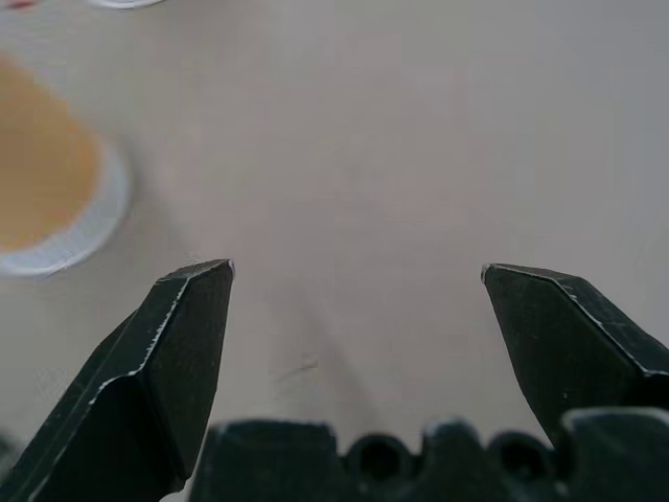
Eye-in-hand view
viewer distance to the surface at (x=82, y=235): 18.1 cm
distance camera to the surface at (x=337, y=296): 16.6 cm
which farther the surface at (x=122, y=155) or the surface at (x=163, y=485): The surface at (x=122, y=155)
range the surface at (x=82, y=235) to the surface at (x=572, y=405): 19.1 cm
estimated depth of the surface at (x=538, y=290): 7.8 cm
